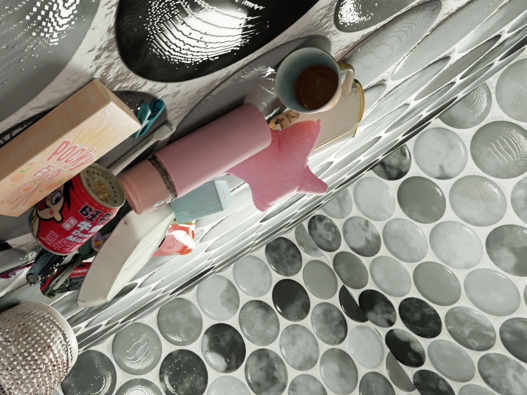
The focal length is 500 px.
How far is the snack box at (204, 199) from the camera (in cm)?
82.6
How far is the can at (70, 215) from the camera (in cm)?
55.2
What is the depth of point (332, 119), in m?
0.777
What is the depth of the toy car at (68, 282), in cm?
87.6
